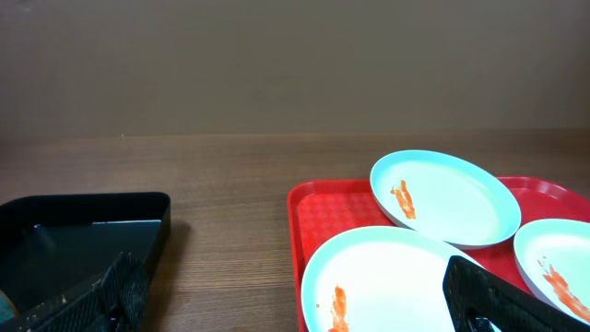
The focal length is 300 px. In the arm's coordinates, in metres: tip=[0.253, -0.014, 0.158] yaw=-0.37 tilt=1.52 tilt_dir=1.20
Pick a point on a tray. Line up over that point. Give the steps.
Tray: at (333, 207)
Going straight down, the gripper lands: below the picture
Gap right in the picture ≈ 0.055 m
Gap up in the picture ≈ 0.254 m
Picture right, in the arm's axes = (cos(yaw), sin(yaw)) = (cos(-0.37), sin(-0.37)) = (0.932, -0.362)
Picture up, in the arm's axes = (-sin(yaw), cos(yaw)) = (0.362, 0.932)
Move = gap right × picture right + gap up × picture up = 0.055 × (0.932, -0.362) + 0.254 × (0.362, 0.932) = (0.143, 0.217) m
New position = tip + move = (0.253, -0.014) + (0.143, 0.217) = (0.396, 0.203) m
Length of the move = √(0.143² + 0.217²) = 0.260 m
Already lined up (within 0.02 m)? 0.260 ≥ 0.02, so no
